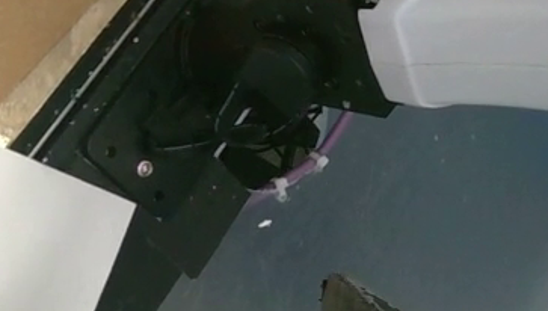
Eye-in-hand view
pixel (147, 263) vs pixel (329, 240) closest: Pixel (147, 263)
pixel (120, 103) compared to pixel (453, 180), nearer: Pixel (120, 103)
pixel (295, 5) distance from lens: 10 inches
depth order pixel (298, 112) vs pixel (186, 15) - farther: Pixel (186, 15)
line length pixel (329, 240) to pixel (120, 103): 8 inches
